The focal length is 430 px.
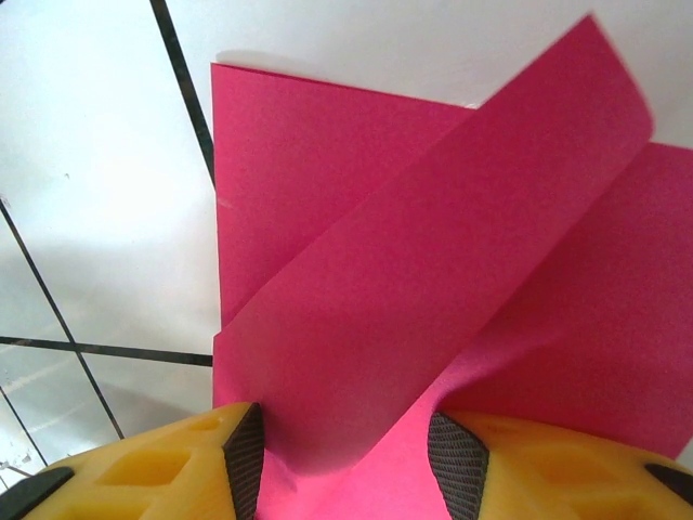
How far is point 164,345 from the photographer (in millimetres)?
127

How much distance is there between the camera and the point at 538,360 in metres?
0.07

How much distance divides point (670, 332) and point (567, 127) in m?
0.03

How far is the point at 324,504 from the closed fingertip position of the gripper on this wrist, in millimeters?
36

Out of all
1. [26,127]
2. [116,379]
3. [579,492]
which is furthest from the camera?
[116,379]

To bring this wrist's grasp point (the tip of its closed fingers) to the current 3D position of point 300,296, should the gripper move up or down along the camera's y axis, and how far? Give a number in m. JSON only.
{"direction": "up", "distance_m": 0.028}

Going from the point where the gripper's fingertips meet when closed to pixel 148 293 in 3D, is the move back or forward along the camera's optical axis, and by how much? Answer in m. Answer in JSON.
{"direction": "forward", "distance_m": 0.027}

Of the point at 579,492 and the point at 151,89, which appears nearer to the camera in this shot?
the point at 579,492

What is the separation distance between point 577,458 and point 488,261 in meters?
0.04

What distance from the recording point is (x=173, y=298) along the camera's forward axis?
11.5 cm

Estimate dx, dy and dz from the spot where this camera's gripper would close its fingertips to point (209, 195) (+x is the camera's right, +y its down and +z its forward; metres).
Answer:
(-0.032, -0.049, 0.000)

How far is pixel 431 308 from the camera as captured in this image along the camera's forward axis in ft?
0.23

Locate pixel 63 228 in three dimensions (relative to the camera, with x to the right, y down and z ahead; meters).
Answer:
(-0.085, -0.011, 0.127)

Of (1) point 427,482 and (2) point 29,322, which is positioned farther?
(2) point 29,322

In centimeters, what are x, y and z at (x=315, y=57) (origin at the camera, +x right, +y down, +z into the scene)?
(-0.5, -3.4, 7.0)

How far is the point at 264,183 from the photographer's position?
8.4 centimetres

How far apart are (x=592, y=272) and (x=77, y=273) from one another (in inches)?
5.53

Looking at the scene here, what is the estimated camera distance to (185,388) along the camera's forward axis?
0.13 meters

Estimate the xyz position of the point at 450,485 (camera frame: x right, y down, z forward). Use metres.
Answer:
(0.021, 0.045, 0.087)

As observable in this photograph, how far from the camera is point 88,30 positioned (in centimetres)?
9.0

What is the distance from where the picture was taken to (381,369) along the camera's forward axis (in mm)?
78

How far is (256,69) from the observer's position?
7.6cm

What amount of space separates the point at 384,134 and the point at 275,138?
0.02 m

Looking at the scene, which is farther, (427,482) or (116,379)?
(116,379)

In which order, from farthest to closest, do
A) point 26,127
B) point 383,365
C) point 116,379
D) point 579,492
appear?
point 116,379
point 26,127
point 383,365
point 579,492

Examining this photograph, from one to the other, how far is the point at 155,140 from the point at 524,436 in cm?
9.4
